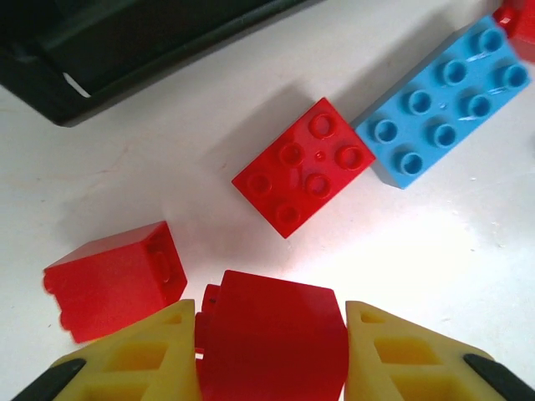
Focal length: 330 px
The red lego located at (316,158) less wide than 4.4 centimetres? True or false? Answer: True.
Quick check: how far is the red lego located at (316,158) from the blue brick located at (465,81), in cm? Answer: Around 6.3 centimetres, point to point.
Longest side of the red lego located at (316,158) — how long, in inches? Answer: Around 1.9 inches long.
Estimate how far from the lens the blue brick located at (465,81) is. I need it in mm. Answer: It's 122 millimetres away.
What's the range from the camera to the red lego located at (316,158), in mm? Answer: Roughly 126 millimetres.
